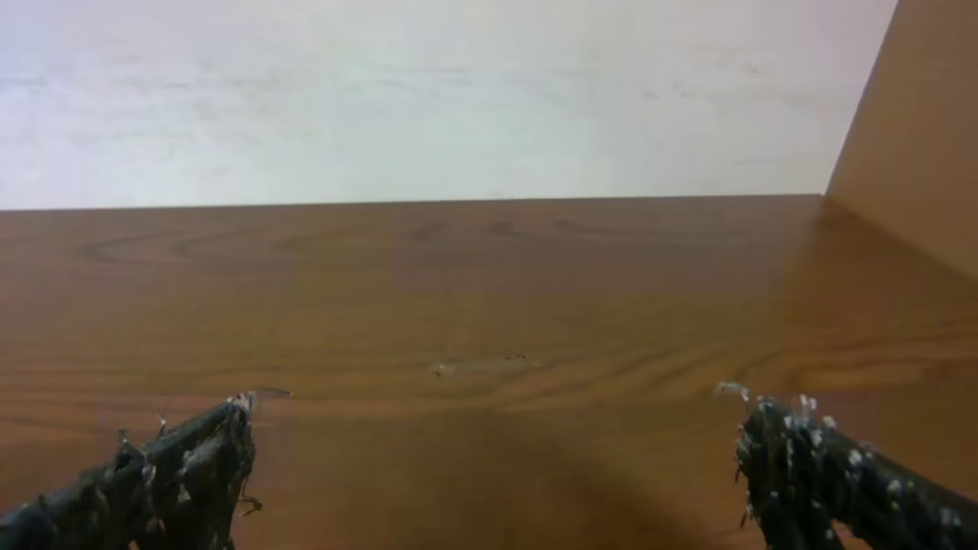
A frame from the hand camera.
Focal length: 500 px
<question>Straight-line distance, gripper fingertips to the wooden side board located at (657, 297)?</question>
<answer>0.394m</answer>
